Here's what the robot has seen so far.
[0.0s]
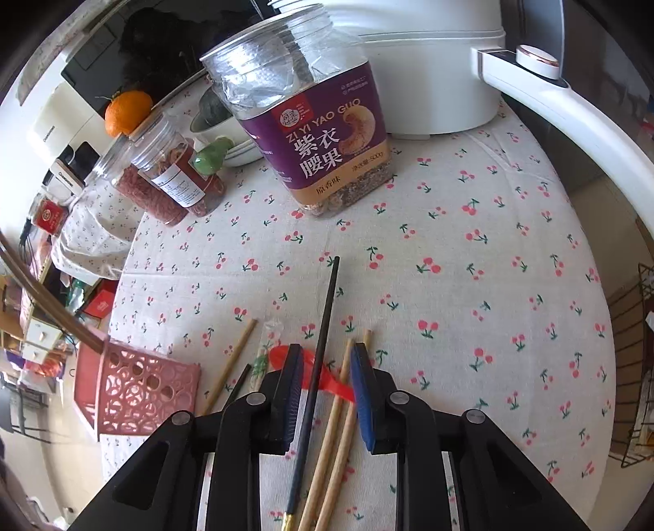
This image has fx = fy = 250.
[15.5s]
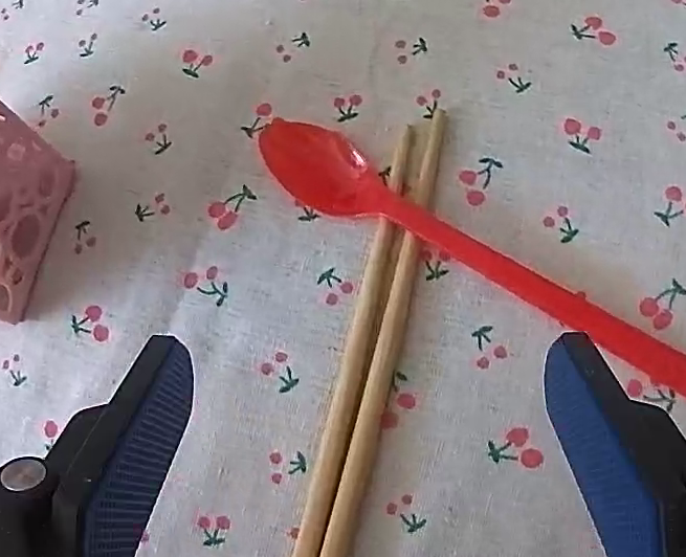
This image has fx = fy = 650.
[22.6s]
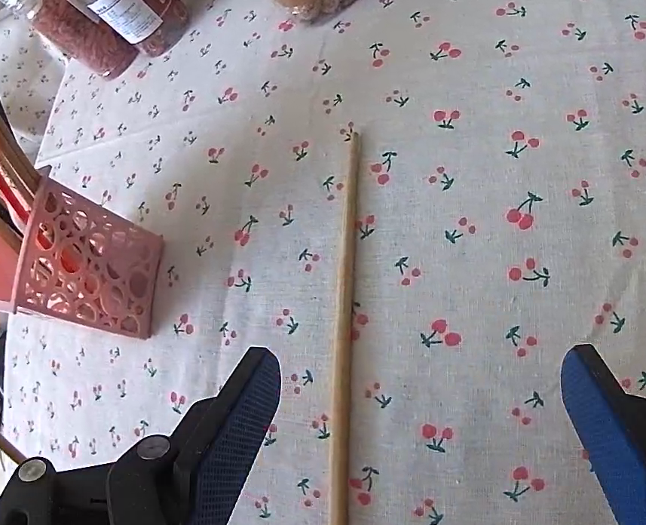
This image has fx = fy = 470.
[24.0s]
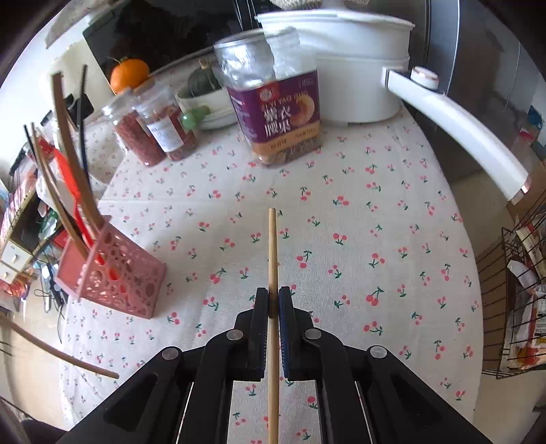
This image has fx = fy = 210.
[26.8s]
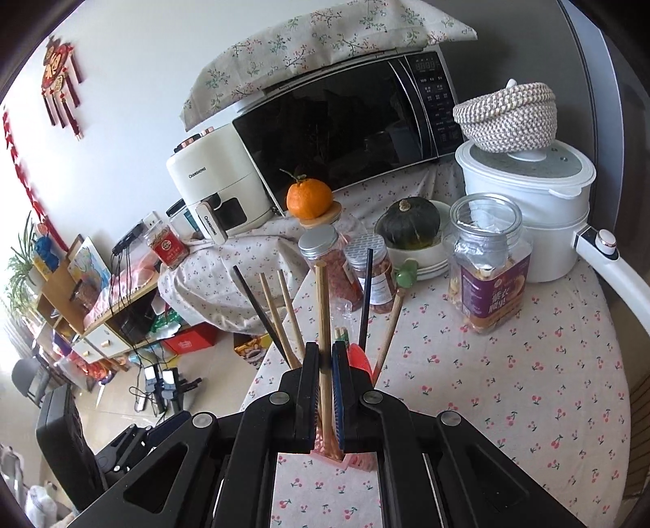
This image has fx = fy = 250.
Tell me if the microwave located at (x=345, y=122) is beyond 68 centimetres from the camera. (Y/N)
N
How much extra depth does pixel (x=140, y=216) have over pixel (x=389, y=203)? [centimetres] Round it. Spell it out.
twenty-seven centimetres
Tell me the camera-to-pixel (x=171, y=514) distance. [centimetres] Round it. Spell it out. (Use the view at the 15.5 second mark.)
twenty centimetres
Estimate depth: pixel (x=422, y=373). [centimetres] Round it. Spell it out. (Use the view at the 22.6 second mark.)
nineteen centimetres
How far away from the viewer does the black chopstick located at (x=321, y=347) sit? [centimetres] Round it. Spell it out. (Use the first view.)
seventeen centimetres
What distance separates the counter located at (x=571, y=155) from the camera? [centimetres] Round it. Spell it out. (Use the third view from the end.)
eighteen centimetres
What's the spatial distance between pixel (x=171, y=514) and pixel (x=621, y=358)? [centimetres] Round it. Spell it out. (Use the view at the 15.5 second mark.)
fifteen centimetres
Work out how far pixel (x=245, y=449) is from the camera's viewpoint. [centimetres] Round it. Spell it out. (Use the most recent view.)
five centimetres
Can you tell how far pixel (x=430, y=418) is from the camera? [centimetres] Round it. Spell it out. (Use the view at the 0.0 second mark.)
seven centimetres
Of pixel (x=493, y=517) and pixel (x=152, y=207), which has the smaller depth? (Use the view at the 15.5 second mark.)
pixel (x=493, y=517)
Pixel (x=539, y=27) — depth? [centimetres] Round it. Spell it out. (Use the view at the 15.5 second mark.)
twenty-two centimetres
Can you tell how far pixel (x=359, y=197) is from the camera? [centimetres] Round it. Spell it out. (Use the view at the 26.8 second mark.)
fifty-five centimetres
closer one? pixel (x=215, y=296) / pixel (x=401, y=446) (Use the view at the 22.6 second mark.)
pixel (x=401, y=446)
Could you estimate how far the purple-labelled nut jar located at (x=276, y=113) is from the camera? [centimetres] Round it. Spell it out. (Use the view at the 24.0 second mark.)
nineteen centimetres
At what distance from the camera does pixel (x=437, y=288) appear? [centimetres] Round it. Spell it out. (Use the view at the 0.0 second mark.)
sixteen centimetres
